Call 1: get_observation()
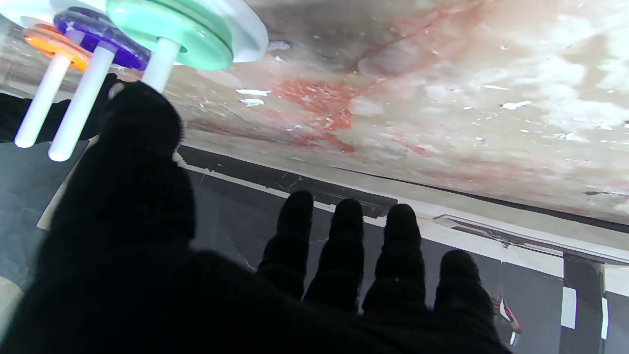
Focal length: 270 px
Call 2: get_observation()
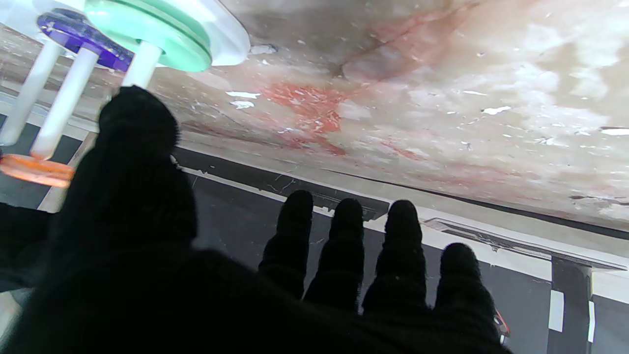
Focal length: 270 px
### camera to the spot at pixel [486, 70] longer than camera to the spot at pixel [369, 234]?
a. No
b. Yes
a

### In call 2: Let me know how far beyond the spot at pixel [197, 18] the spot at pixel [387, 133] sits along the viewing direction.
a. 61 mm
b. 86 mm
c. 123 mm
c

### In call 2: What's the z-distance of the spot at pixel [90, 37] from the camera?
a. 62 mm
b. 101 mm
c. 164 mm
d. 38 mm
c

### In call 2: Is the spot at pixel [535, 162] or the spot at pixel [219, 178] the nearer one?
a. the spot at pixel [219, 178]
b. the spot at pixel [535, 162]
b

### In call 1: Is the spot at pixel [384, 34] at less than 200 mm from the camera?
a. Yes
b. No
a

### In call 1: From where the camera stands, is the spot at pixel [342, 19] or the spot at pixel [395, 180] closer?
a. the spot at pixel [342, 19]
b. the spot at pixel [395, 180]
a

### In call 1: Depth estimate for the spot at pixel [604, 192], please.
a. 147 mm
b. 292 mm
b

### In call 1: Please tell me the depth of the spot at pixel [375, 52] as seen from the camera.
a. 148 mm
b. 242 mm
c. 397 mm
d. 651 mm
a

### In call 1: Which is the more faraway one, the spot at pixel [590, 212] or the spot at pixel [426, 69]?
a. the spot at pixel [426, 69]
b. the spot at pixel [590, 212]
b

